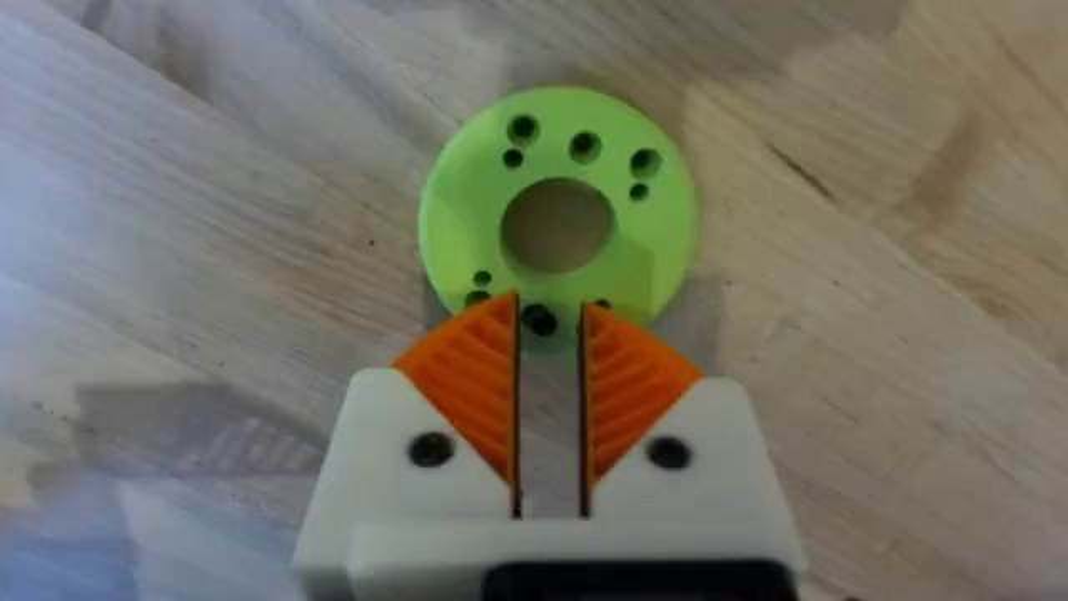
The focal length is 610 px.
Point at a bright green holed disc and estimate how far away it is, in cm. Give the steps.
Position in the image: (558, 132)
Endpoints: (439, 159), (684, 278)
Size in pixels = √((684 - 439)² + (278 - 159)²) = 272 px
Real size ≈ 9.2 cm
Depth = focal length · real size / size in pixels = 610 · 9.2 / 272 = 20.6 cm
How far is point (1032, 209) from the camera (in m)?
0.214
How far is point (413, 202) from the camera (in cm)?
20.6
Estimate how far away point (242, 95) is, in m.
0.191
